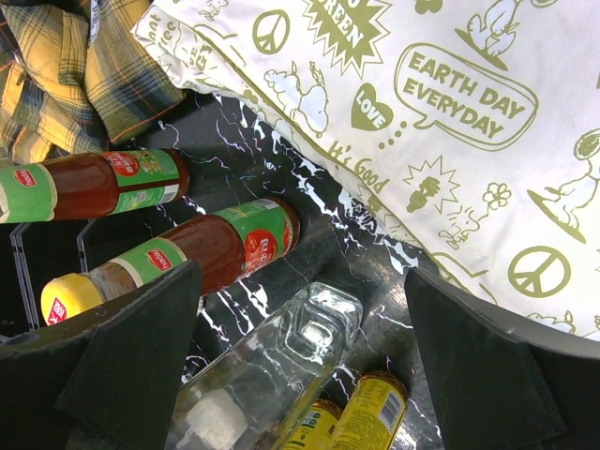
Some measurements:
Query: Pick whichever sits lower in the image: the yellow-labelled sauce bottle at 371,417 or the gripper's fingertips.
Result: the yellow-labelled sauce bottle at 371,417
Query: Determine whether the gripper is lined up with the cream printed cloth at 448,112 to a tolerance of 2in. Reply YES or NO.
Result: NO
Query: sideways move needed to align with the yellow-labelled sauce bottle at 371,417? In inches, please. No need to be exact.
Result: right by 2in
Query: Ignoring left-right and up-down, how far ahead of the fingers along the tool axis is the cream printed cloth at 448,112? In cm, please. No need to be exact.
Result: about 10cm
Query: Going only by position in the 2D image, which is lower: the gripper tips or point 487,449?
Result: point 487,449
